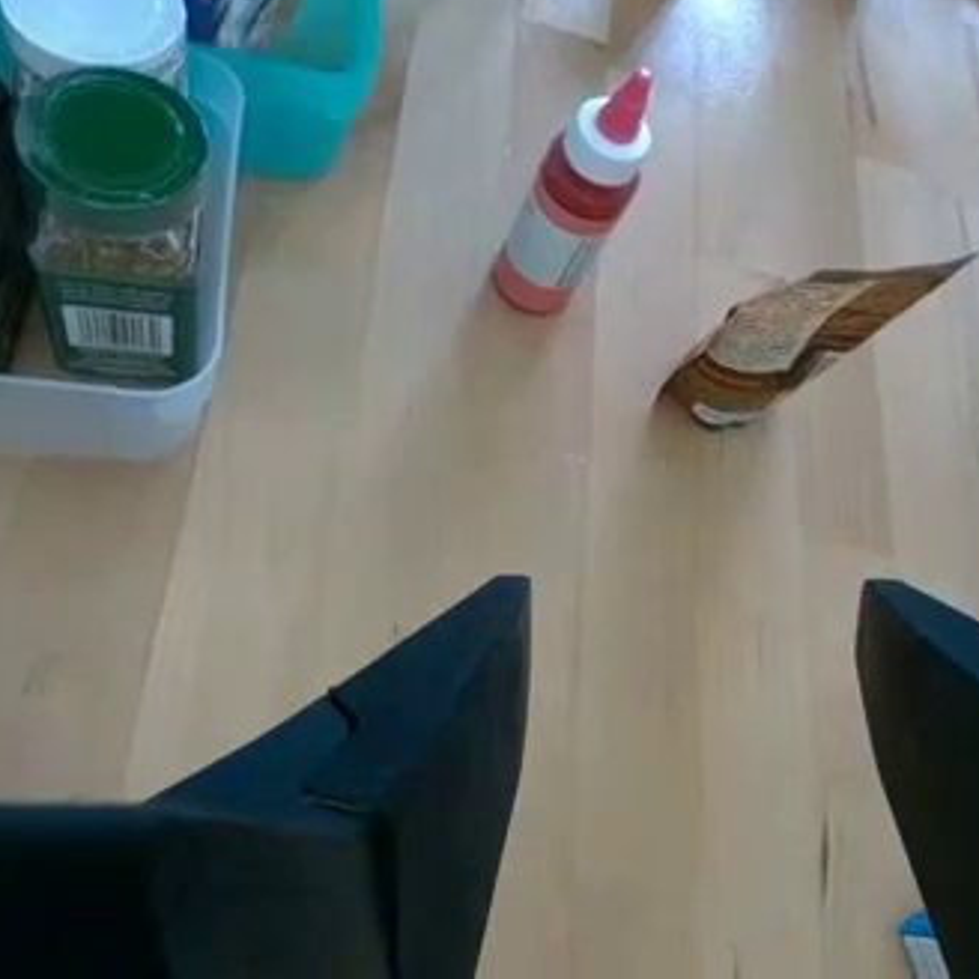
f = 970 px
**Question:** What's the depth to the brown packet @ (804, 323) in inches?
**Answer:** 13.8 inches

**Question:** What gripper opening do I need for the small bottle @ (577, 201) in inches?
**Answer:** 1.3 inches

